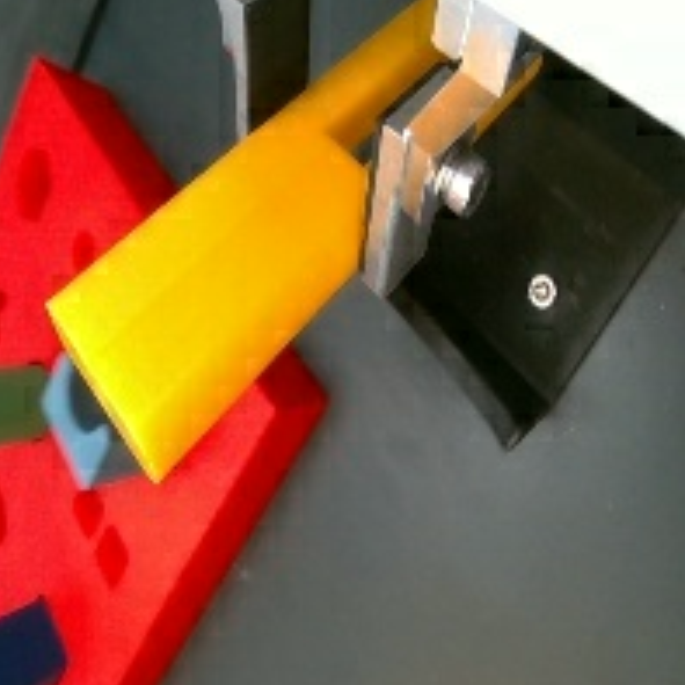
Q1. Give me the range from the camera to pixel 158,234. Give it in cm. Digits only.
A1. 12.8

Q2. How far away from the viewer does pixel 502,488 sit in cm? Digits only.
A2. 23.4

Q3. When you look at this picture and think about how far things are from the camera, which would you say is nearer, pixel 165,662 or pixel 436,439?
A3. pixel 436,439

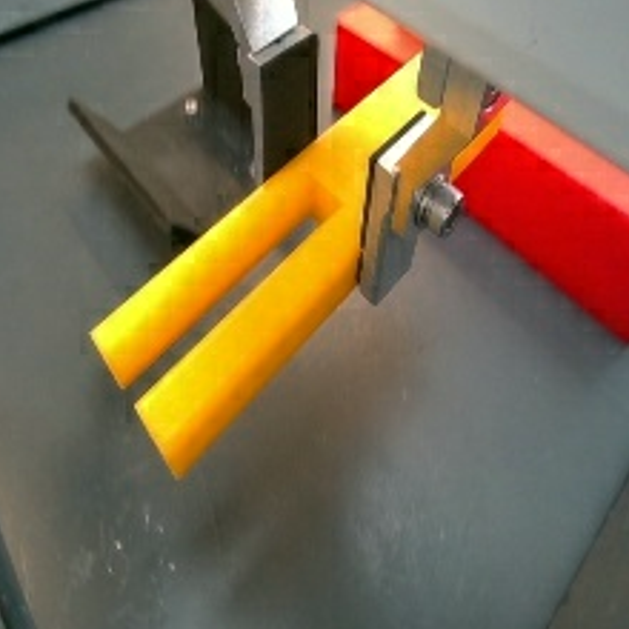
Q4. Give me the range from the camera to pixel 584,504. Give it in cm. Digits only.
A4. 19.7

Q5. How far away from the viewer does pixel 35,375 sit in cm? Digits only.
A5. 22.0

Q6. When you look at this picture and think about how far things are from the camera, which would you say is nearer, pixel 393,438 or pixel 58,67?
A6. pixel 393,438

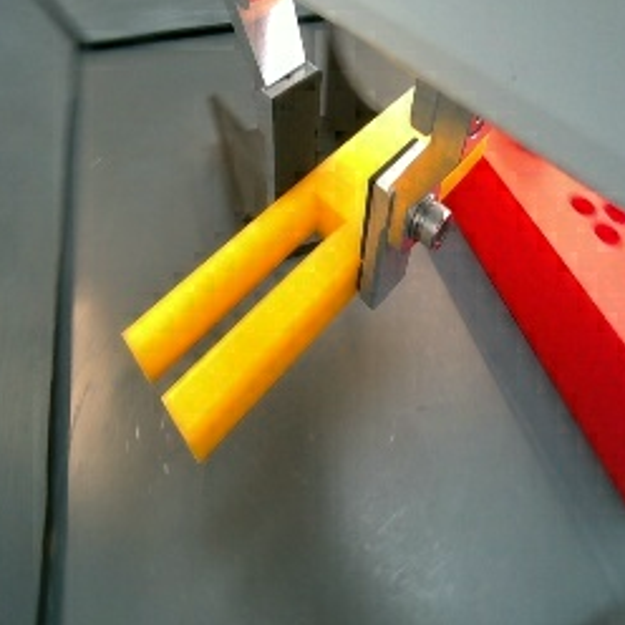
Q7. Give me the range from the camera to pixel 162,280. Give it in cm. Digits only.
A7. 26.6

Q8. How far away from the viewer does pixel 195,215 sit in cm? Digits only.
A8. 30.0

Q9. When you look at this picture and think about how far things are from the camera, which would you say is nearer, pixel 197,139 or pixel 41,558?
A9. pixel 41,558

